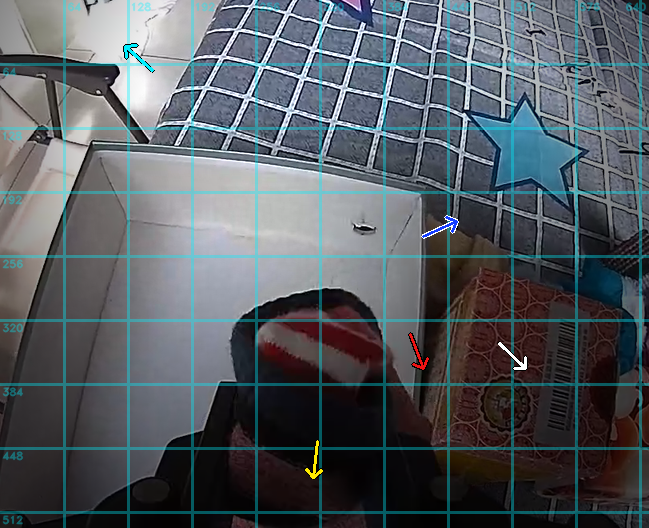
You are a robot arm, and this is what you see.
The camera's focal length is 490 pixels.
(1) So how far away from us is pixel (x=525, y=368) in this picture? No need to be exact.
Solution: 19 centimetres or so.
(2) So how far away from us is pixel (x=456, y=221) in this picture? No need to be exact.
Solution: About 39 centimetres.
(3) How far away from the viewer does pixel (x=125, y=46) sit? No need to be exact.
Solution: Around 120 centimetres.
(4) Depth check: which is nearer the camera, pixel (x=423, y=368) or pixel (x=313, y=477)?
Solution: It looks like pixel (x=313, y=477) is nearer.
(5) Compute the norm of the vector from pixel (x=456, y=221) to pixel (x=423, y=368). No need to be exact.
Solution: My estimate is 17 centimetres.
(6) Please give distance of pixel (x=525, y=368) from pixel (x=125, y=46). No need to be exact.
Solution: Close to 136 centimetres.
